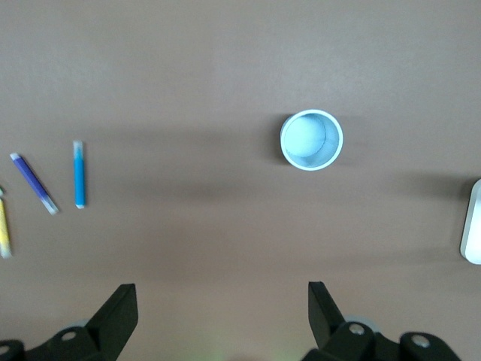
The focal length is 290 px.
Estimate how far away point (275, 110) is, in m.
0.510
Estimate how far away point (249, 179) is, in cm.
54.6
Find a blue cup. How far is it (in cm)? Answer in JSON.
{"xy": [311, 133], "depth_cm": 51.4}
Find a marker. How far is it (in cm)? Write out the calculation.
Pixel: (19, 161)
Opposite edges: (13, 153), (55, 213)
Size in the image = √((55 - 13)² + (213 - 153)²) = 73 px
True size ≈ 13.7 cm
Depth = focal length · true size / size in the image = 290 · 13.7 / 73 = 54.4 cm
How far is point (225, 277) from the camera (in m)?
0.604
